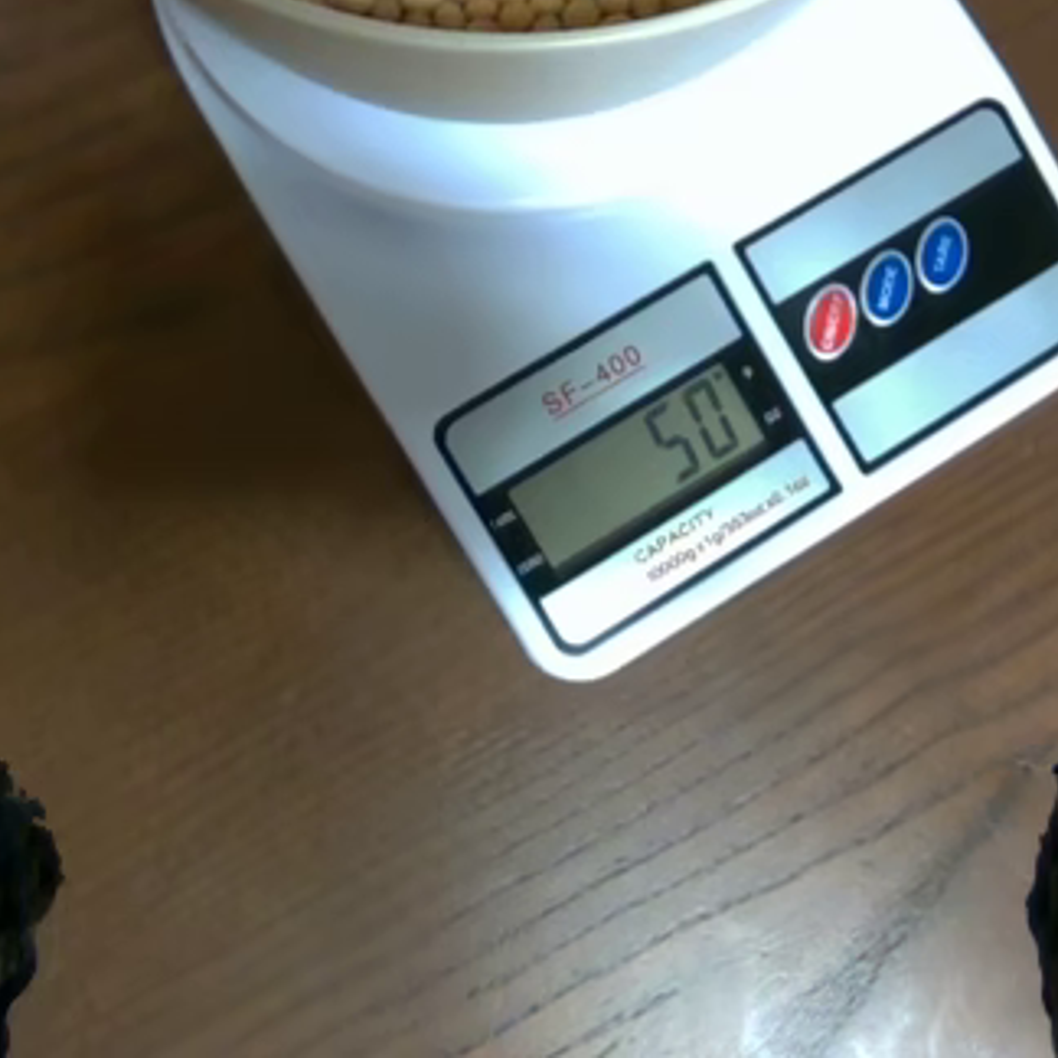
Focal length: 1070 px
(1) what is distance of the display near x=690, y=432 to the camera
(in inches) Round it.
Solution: 9
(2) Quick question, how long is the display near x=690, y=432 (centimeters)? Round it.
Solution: 5
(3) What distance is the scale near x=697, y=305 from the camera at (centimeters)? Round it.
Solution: 22
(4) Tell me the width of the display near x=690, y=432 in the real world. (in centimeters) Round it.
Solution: 2
